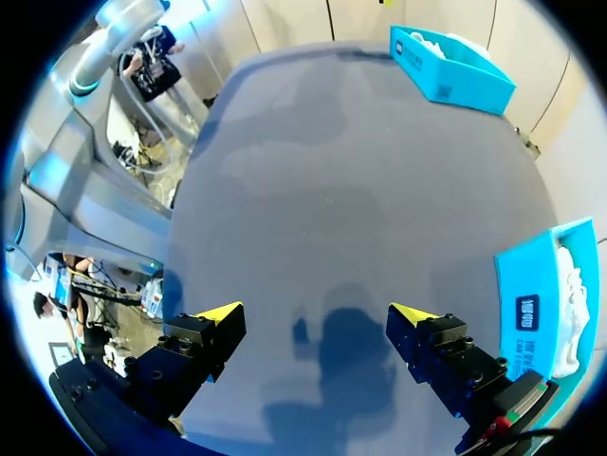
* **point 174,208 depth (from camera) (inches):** 14.8
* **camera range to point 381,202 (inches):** 12.1
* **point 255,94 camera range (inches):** 18.7
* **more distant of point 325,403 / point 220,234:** point 220,234
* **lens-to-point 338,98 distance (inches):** 16.1
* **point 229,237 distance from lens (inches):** 12.9
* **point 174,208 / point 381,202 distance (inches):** 17.3
